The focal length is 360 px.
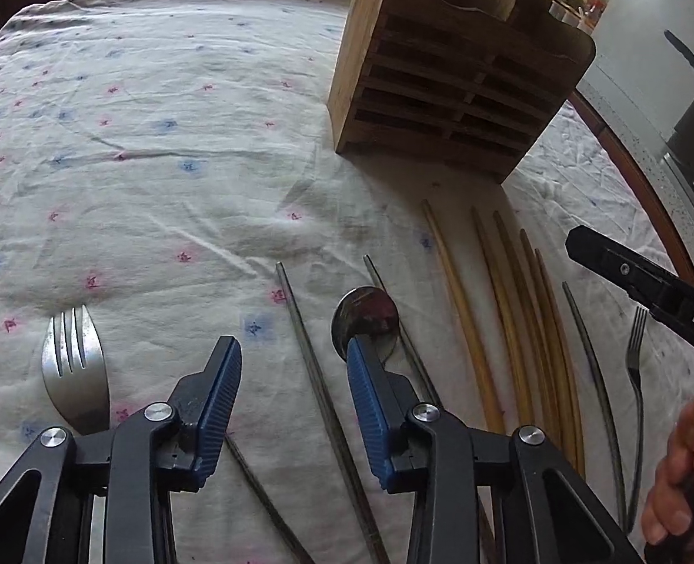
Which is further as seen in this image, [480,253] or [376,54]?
[480,253]

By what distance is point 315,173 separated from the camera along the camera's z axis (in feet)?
0.67

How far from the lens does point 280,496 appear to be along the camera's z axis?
0.397 ft

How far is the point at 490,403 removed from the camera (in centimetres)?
16.6

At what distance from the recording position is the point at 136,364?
12.5cm

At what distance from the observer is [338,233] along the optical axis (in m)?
0.19

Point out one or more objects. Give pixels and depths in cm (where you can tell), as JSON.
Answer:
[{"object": "metal spoon", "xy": [366, 320], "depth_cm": 15.2}, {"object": "slim fork", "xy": [634, 354]}, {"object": "flowered tablecloth", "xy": [103, 132], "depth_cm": 17.1}, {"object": "large fork", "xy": [76, 374], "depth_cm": 10.4}, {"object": "slatted wooden utensil holder", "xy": [448, 103], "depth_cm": 19.6}]

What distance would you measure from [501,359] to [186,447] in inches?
6.46

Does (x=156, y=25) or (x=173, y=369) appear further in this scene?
(x=156, y=25)

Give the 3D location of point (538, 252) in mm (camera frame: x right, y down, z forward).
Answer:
(139, -19, 236)

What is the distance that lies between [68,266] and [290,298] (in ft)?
0.35

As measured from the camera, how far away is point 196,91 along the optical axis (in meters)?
0.21

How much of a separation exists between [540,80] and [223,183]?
0.20 meters

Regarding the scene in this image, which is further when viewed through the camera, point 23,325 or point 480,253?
point 480,253

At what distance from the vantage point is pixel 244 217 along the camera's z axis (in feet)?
0.57

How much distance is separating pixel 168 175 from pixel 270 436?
141 millimetres

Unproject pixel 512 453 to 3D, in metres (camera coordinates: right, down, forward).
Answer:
(0.041, 0.041, 0.074)

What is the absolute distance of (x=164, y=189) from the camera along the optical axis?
0.548 ft
